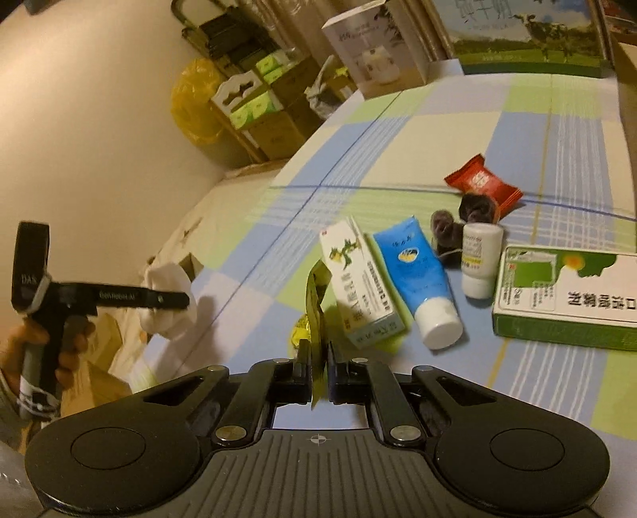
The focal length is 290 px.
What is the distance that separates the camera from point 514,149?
251 mm

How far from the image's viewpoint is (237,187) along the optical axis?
1.37m

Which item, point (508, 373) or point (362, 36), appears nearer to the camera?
point (508, 373)

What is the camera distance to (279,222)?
401 millimetres

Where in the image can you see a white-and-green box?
[360, 285]

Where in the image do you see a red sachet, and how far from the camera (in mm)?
[482,183], 225 mm

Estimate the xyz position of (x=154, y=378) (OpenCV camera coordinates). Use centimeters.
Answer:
(-21.7, 13.6, 33.8)

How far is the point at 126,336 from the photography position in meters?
1.19

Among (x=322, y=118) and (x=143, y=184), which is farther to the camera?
(x=143, y=184)

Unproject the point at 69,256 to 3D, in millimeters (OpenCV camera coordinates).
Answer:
(-1332, -109, 1188)

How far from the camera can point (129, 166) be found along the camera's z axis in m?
1.29

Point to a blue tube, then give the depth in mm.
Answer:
(418,275), 215 mm

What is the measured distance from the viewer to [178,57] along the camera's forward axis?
1.23 metres

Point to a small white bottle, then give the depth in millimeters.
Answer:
(480, 259), 171 millimeters

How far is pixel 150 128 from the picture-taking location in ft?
4.26

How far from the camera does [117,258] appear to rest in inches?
54.52

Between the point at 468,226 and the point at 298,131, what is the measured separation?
3.545ft

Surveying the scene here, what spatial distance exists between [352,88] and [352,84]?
0.70 inches

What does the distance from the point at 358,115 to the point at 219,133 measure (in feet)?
3.62

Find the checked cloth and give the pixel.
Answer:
[398,132]

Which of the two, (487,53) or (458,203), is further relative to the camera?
(487,53)

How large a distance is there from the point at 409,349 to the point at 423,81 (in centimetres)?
49.6

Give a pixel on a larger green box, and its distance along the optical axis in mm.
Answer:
[565, 297], 128 mm
